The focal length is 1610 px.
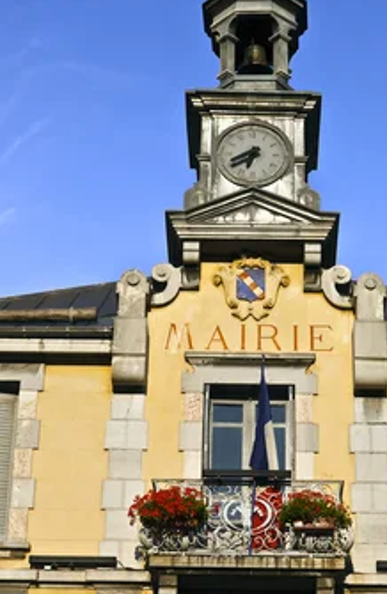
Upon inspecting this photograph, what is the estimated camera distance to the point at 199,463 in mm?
20815

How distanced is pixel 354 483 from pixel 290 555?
1.66m

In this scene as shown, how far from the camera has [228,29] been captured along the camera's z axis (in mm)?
25394

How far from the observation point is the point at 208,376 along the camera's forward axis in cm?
2144

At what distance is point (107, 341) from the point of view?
71.1ft

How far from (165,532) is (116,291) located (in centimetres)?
510

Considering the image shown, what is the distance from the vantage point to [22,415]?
70.0 ft

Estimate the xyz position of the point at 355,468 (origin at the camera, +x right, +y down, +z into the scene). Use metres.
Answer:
(2.10, 2.23, 20.78)

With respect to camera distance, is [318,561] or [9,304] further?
[9,304]

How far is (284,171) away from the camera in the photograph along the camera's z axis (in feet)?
76.3

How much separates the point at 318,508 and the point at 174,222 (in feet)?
16.0

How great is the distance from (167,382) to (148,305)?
3.85ft

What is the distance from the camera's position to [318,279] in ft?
72.9

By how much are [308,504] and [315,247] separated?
412 centimetres

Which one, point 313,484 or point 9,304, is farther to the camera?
point 9,304

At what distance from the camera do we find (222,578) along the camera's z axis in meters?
19.7

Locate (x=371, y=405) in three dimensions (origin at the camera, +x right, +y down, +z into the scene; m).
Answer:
(2.36, 1.43, 21.25)

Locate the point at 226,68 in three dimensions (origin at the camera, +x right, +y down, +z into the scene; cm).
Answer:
(51, -355, 2505)

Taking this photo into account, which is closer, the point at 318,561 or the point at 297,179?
the point at 318,561

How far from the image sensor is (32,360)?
21.7 meters

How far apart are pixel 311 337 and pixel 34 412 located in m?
3.84
